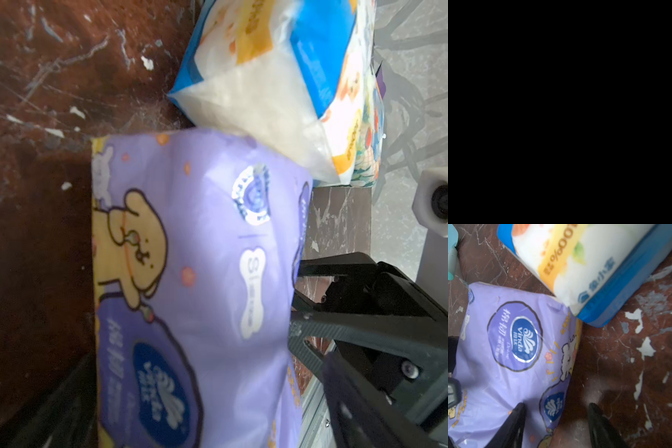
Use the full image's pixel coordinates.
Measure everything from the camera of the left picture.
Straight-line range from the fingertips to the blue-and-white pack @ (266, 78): 10.4cm.
